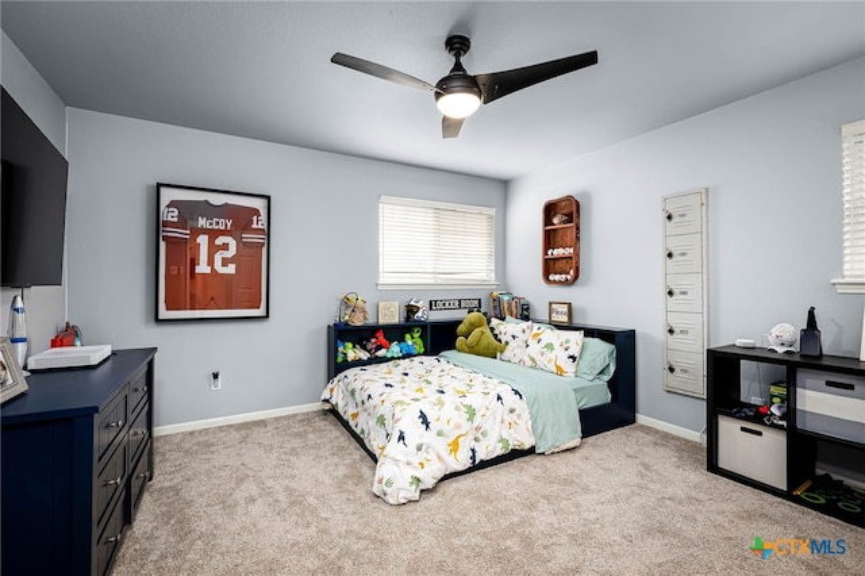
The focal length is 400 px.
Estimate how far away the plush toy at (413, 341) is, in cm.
440.6
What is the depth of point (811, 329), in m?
2.41
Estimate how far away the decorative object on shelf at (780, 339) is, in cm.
256.8
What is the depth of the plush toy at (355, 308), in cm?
399.6
